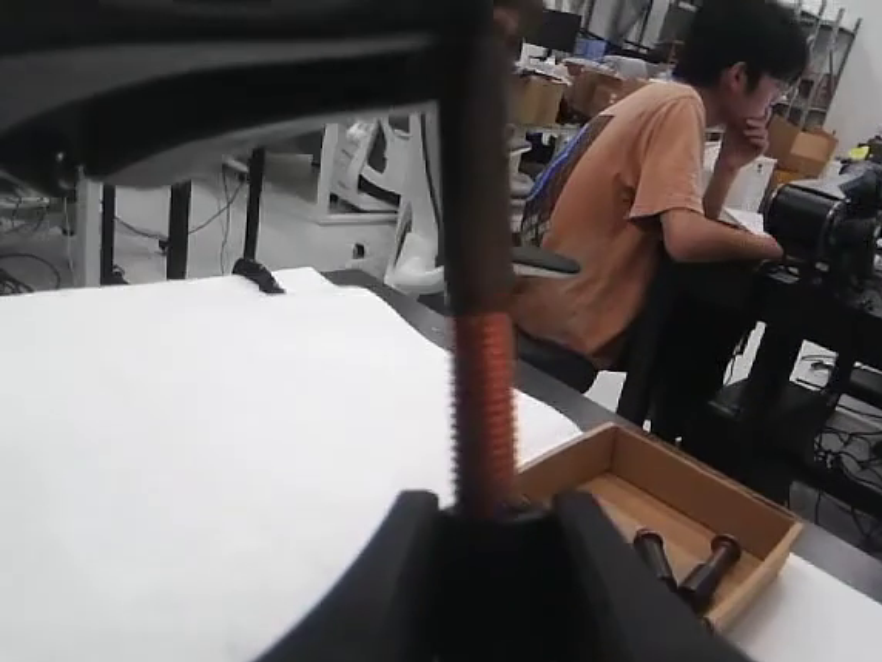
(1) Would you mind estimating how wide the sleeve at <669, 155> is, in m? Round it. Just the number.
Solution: 0.12
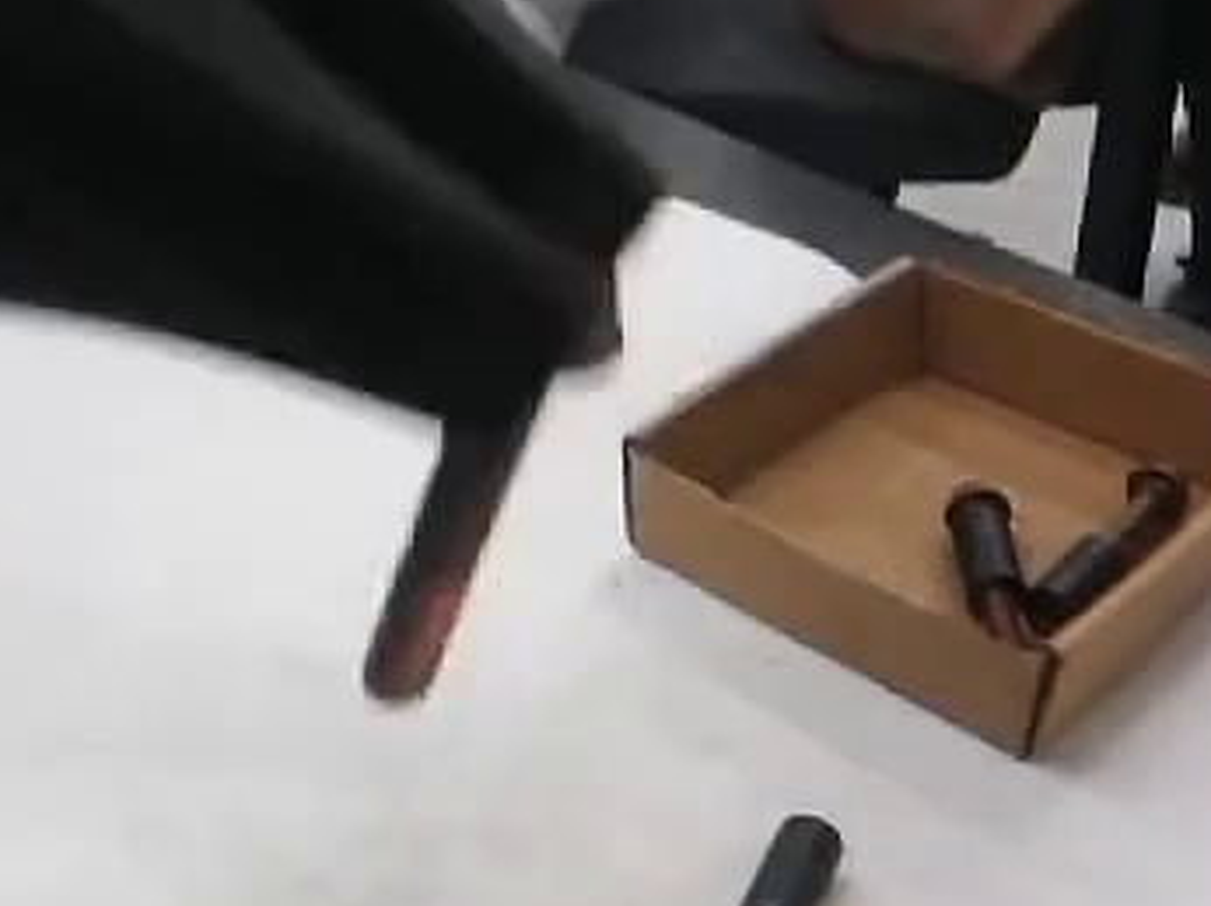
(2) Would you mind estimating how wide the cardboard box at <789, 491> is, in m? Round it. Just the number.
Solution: 0.16
